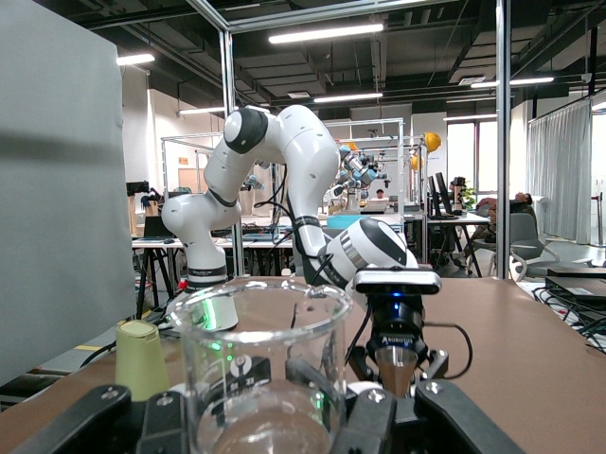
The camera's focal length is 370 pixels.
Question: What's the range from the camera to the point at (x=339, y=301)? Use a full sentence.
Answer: The estimated depth of the point at (x=339, y=301) from the camera is 121 mm.

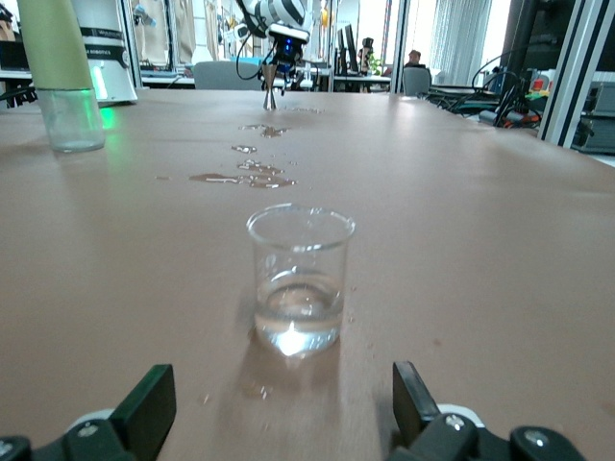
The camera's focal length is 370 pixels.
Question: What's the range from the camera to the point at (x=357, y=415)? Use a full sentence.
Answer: The estimated depth of the point at (x=357, y=415) from the camera is 151 mm.

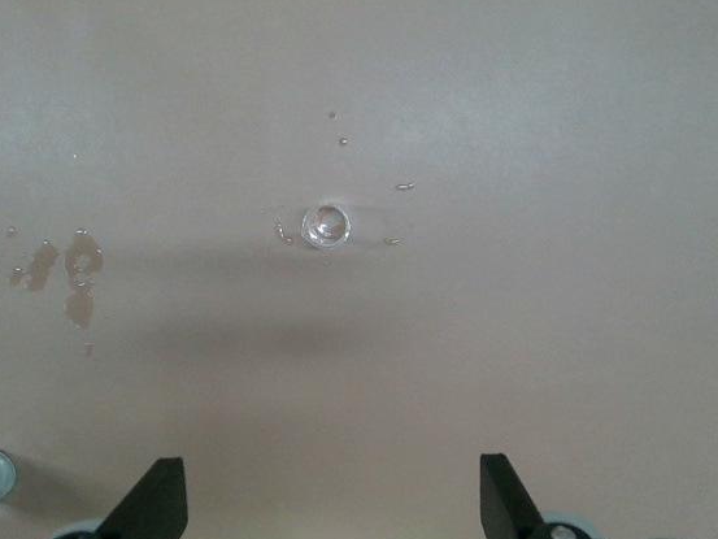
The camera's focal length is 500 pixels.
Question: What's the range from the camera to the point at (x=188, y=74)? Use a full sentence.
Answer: The estimated depth of the point at (x=188, y=74) from the camera is 578 mm.

